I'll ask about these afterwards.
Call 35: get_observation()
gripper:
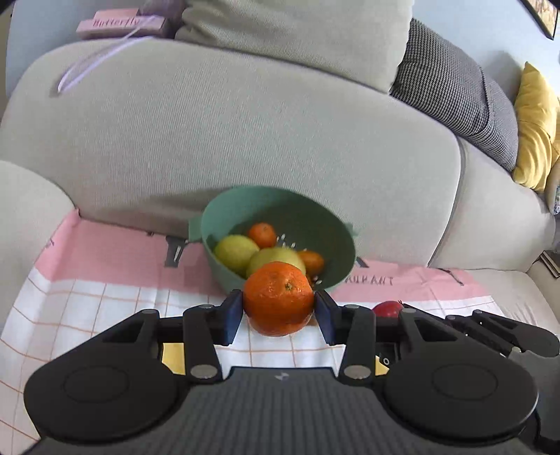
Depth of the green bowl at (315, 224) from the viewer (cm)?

39.5

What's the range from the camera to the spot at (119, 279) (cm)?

28.2

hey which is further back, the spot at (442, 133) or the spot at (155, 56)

spot at (442, 133)

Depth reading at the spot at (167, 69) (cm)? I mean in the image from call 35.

30.5

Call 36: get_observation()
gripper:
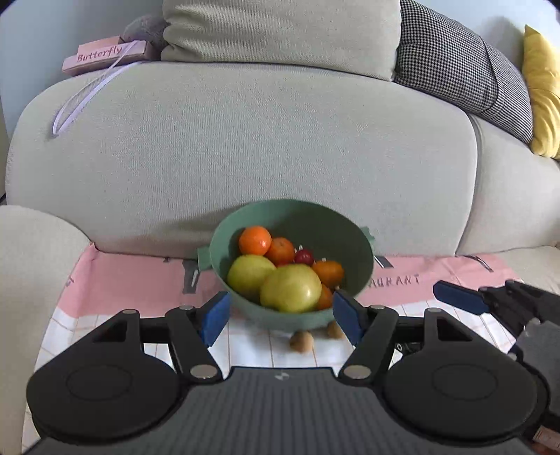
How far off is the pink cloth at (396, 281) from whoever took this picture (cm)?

38.3

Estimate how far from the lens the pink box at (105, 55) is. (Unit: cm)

30.5

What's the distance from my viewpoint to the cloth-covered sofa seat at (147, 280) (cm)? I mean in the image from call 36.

34.1

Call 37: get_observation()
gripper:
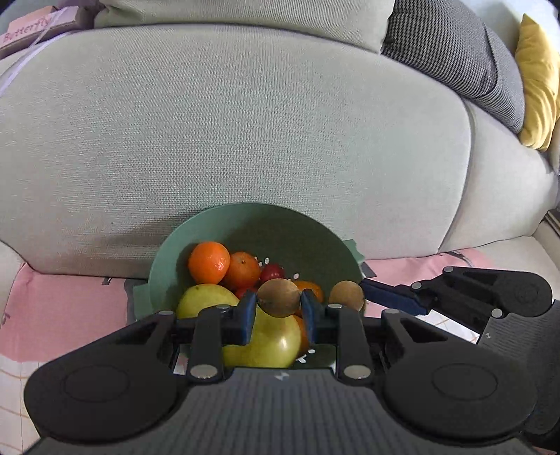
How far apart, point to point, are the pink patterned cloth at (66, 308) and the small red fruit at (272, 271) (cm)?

26.9

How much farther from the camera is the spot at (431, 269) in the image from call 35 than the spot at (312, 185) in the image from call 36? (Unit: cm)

13.9

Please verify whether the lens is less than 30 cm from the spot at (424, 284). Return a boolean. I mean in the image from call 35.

false

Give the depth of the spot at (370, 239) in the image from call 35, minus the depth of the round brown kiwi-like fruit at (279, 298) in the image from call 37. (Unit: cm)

33.2

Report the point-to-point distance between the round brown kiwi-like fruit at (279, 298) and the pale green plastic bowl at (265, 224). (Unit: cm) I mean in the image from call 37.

16.8

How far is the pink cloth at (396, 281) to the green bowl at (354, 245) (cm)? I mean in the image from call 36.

11.0

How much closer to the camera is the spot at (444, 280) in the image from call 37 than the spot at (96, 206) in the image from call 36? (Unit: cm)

19.6

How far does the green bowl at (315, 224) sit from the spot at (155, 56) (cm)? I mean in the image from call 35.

37.1

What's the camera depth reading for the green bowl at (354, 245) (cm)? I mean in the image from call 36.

34.5

